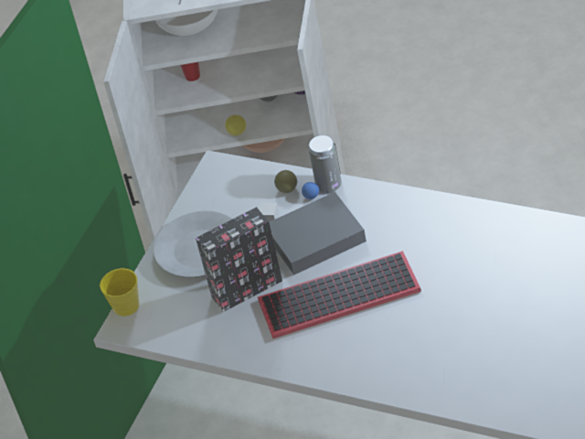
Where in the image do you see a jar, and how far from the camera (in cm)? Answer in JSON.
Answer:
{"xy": [324, 164], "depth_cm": 431.3}

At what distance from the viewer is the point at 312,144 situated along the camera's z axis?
14.151ft

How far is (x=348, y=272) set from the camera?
4.171 metres

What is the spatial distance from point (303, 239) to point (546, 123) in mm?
1730

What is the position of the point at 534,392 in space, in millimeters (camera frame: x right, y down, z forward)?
(520, 372, 3866)

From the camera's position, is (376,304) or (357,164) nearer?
(376,304)

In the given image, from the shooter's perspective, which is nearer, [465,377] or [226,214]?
[465,377]

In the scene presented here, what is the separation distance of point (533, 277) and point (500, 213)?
0.727ft

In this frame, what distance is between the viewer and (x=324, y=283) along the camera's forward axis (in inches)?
163.64

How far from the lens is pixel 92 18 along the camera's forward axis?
21.211 feet

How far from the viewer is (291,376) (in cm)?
400.0

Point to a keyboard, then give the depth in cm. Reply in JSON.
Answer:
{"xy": [338, 294], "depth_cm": 412.6}

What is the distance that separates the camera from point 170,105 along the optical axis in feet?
17.208

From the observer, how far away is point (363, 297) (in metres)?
4.109

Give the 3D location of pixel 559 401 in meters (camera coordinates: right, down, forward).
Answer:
(0.571, 0.388, 3.841)

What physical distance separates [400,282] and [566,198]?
4.914 ft

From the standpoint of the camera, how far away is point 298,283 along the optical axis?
4173 millimetres

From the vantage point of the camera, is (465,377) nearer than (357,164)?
Yes

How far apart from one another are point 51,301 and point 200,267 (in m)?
0.494
